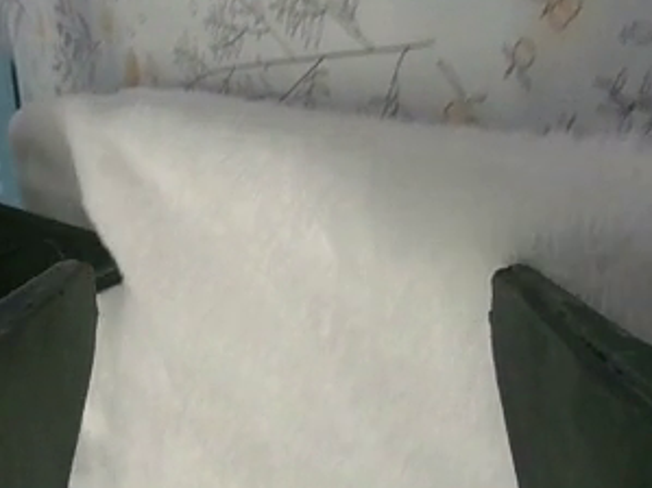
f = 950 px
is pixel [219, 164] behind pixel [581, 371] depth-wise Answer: Yes.
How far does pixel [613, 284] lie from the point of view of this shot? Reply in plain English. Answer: Estimated at 5.9 inches.
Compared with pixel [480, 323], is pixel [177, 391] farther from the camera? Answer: Yes.
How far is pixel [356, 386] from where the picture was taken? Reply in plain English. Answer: I'd estimate 8.9 inches.
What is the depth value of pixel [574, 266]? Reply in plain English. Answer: Around 6.0 inches.
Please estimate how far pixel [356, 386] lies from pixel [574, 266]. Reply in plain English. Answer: It comes to 3.4 inches.
